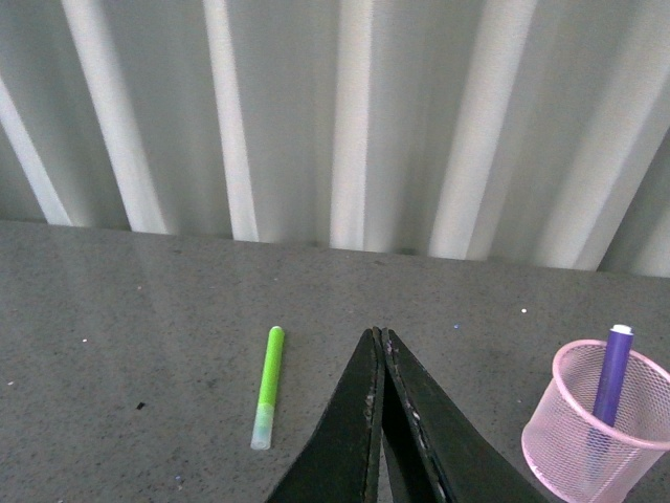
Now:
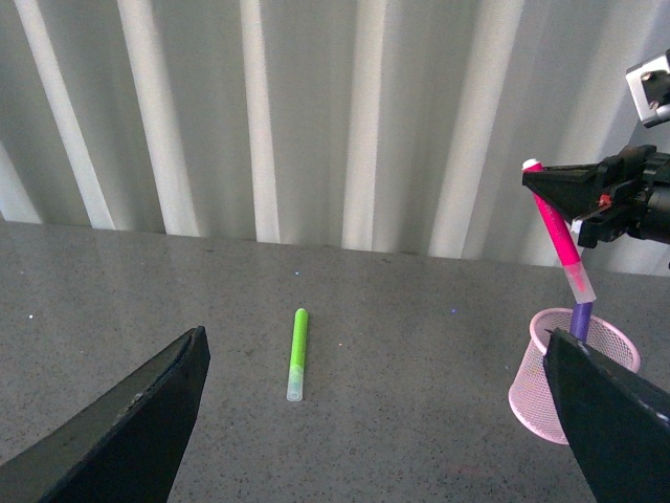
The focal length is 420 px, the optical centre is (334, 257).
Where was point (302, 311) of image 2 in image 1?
[276, 330]
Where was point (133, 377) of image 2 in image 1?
on the gripper
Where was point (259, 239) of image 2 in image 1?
[235, 236]
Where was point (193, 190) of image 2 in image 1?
[156, 182]
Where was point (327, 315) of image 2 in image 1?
[307, 333]
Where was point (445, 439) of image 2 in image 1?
out of view
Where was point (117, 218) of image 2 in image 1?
[74, 212]
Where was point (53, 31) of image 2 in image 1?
out of view
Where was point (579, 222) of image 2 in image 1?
moved
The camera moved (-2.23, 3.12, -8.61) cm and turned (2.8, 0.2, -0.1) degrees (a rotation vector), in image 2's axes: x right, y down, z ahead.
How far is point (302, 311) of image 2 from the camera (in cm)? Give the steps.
In image 1: (276, 330)
Lens distortion: small
With the camera's turn undone = (276, 330) rotated by (-2.8, -0.2, 0.1) degrees = (274, 351)
Shift in y = 351 - 311 = 40 px
Pixels from centre = 351 - 257 = 94 px
Depth = (focal length × move down - pixels from centre × move ahead) / shift = (420 × 3.12 - 94 × (-8.61)) / 40 = (1310.4 - (-809.34)) / 40 = 2119.74 / 40 = 53.0 cm
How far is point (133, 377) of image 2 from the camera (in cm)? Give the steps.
In image 1: it moves with the camera, so can't triangulate
Depth by eye ≈ 7.8 cm
